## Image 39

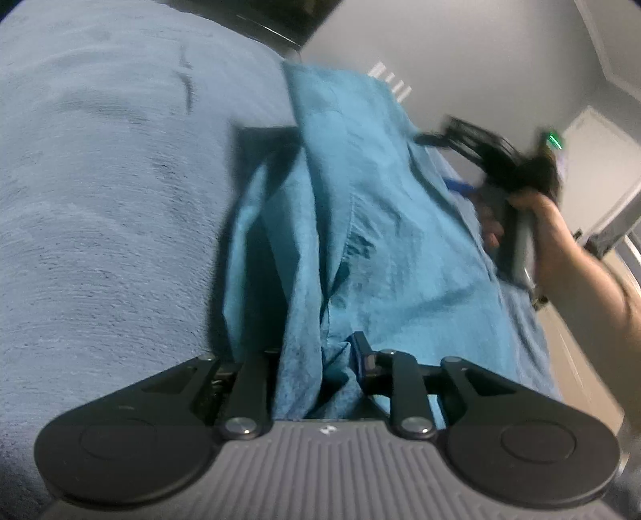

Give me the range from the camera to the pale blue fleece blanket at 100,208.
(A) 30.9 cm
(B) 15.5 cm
B
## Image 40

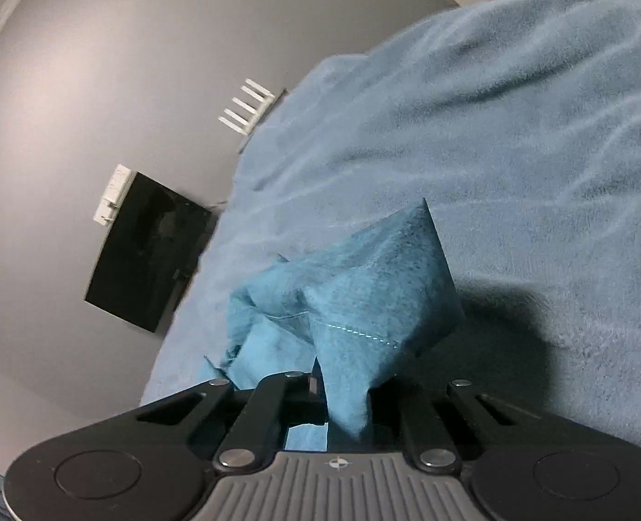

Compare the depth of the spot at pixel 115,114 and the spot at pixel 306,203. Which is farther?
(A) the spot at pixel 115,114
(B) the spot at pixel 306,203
A
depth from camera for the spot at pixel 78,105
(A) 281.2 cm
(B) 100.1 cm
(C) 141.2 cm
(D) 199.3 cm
C
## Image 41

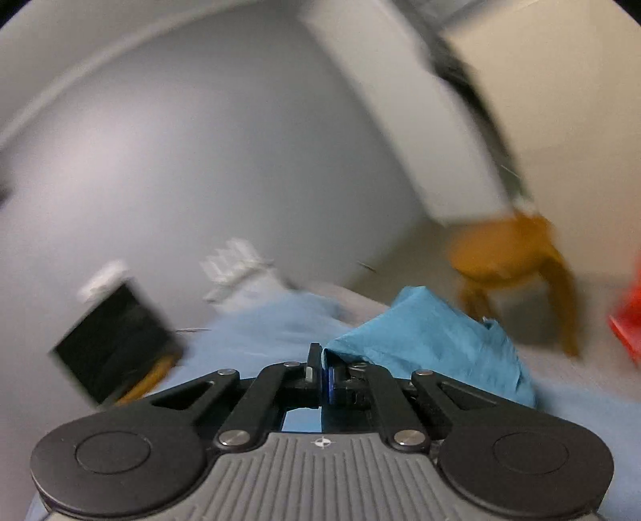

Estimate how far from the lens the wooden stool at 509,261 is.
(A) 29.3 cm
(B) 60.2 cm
B
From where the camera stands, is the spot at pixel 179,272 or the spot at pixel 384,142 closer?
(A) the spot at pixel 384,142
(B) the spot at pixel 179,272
B
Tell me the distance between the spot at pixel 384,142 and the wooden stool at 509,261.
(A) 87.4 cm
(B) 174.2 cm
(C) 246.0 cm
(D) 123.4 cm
B
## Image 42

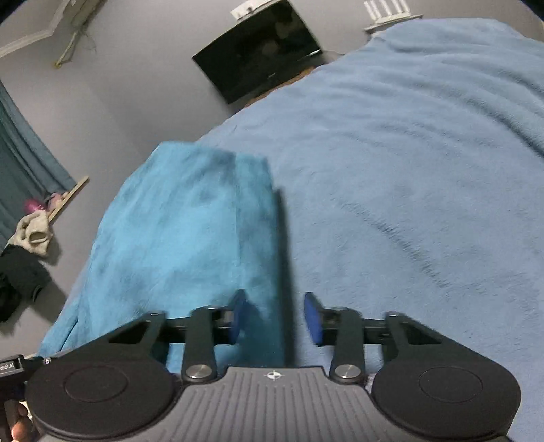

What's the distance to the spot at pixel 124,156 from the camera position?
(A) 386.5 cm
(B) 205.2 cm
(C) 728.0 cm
B
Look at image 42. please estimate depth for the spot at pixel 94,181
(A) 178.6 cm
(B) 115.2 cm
A
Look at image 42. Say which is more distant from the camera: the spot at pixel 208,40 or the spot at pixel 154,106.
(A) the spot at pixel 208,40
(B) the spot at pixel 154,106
B
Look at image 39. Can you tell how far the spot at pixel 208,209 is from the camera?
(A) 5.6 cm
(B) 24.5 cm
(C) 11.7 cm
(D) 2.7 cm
B
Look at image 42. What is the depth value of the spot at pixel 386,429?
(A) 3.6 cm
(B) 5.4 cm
A
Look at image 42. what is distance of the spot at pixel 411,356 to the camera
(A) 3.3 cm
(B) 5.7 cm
B
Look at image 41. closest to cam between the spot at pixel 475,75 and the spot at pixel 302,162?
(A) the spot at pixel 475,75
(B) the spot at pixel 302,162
A
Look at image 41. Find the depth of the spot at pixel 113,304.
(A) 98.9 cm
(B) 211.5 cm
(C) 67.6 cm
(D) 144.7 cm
D
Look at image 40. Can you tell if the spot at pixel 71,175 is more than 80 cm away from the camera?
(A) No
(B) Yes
B
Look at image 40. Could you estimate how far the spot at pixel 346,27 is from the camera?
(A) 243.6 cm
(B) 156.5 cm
B
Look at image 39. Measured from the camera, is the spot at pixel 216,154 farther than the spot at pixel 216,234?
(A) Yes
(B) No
A
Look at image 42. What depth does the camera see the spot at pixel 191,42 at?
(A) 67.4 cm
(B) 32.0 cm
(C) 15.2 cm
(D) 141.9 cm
D
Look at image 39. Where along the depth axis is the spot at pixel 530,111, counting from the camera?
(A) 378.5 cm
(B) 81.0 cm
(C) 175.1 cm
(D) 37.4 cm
C
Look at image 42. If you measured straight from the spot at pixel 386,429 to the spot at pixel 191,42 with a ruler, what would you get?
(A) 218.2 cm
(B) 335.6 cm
A
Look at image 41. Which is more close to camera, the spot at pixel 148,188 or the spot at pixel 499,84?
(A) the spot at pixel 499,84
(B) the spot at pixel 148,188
A
